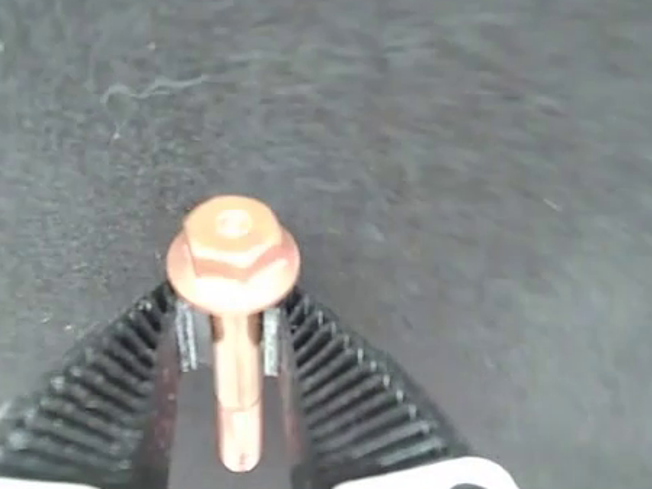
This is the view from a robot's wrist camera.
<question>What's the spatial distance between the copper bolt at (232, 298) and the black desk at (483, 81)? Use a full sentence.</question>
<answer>As the crow flies, the copper bolt at (232, 298) to the black desk at (483, 81) is 6 cm.</answer>
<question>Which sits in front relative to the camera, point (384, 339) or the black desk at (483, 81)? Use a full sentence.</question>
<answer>Point (384, 339) and the black desk at (483, 81) differ in depth, and the closer of them is the black desk at (483, 81).</answer>
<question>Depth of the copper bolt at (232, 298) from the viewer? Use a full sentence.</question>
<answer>The copper bolt at (232, 298) appears at a camera distance of 11 cm.</answer>
